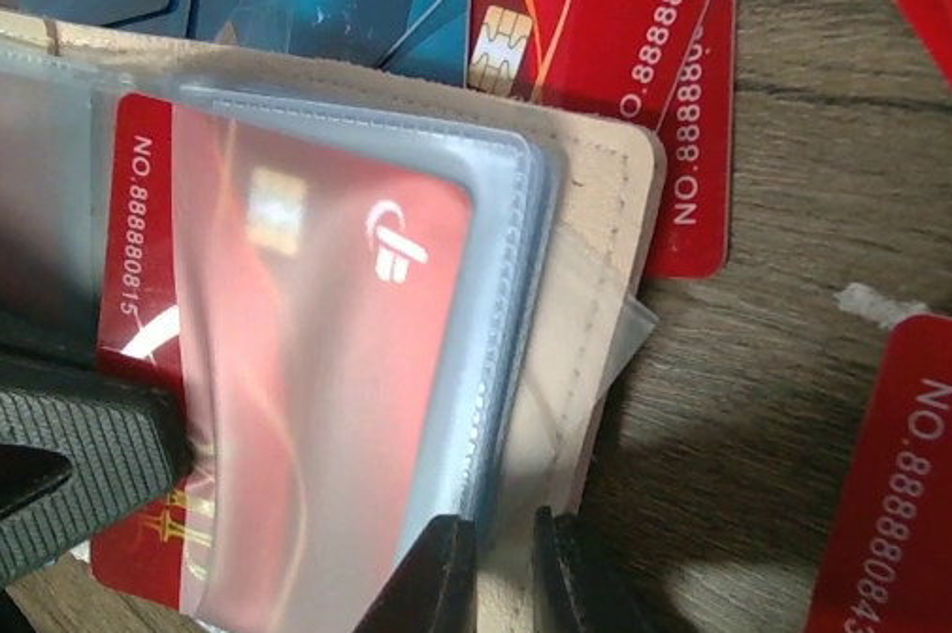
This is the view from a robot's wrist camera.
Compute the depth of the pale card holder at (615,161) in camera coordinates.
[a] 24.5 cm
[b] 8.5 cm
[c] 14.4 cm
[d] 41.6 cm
b

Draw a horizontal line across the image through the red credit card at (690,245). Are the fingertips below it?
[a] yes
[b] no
a

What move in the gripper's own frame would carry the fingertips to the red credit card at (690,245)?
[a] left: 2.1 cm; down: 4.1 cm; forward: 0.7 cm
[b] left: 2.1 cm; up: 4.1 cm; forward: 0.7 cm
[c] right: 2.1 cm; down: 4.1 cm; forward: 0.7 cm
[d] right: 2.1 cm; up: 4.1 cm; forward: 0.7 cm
d

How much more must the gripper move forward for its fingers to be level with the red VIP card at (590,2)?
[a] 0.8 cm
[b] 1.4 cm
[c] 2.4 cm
c

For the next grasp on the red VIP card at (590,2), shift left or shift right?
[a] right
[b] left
a

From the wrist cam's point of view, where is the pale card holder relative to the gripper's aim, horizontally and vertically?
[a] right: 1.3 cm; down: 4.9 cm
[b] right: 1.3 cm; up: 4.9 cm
b

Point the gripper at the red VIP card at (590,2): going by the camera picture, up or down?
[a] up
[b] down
a

